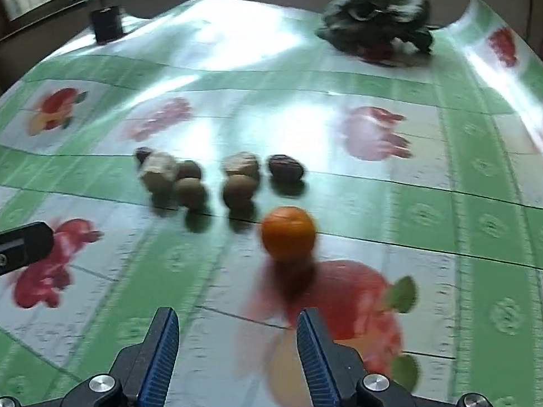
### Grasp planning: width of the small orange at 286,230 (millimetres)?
About 31 millimetres

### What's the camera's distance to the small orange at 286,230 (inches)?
About 7.3 inches

